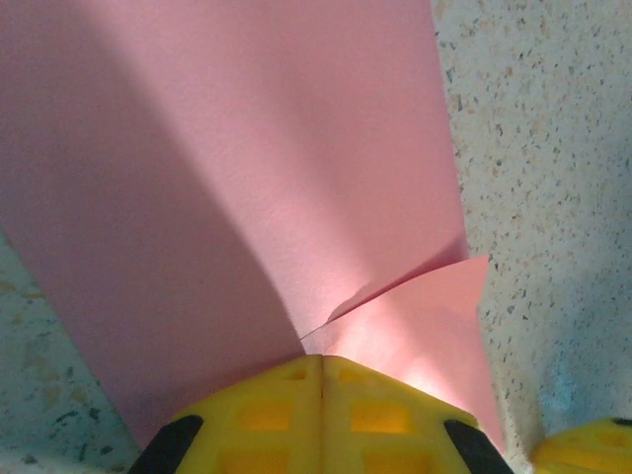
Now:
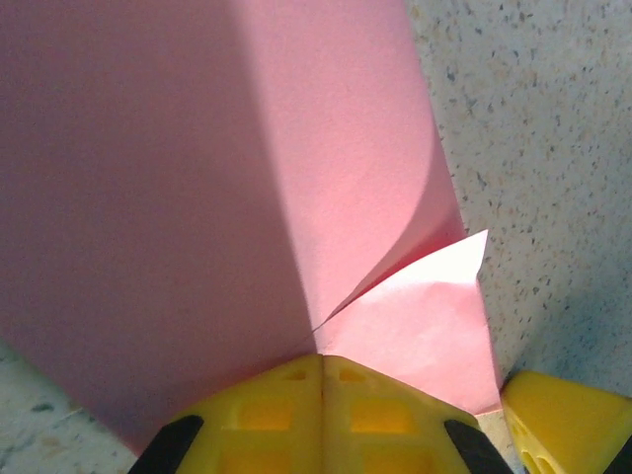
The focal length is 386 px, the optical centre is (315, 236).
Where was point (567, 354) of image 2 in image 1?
[561, 345]
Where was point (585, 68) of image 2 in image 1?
[522, 55]
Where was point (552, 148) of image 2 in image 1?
[499, 162]
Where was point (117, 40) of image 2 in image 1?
out of view
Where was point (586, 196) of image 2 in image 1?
[552, 187]
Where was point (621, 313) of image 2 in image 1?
[618, 274]
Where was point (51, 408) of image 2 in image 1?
out of view
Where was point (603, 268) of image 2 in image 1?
[588, 244]
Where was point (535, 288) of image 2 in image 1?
[510, 308]
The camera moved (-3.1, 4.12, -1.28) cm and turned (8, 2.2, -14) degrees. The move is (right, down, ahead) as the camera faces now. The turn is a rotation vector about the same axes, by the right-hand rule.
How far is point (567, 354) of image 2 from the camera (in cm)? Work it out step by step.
Same point in image 1: (561, 345)
Lens distortion: small
With the camera's turn undone = (561, 345) rotated by (-8, -2.2, 14) degrees = (514, 460)
Parallax in y = 460 − 354 = 106 px
Pixels from centre = 460 − 236 = 224 px
Depth = (focal length × move down − pixels from centre × move ahead) / parallax = (386 × 4.12 − 224 × (-1.28)) / 106 = (1590.32 − (-286.72)) / 106 = 1877.04 / 106 = 17.7 cm
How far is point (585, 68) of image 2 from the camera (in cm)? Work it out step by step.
Same point in image 1: (522, 55)
Lens distortion: small
With the camera's turn undone = (522, 55) rotated by (-8, -2.2, 14) degrees = (524, 169)
Parallax in y = 169 − 68 = 101 px
Pixels from centre = 169 − 236 = -67 px
Depth = (focal length × move down − pixels from centre × move ahead) / parallax = (386 × 4.12 − (-67) × (-1.28)) / 101 = (1590.32 − 85.76) / 101 = 1504.56 / 101 = 14.9 cm
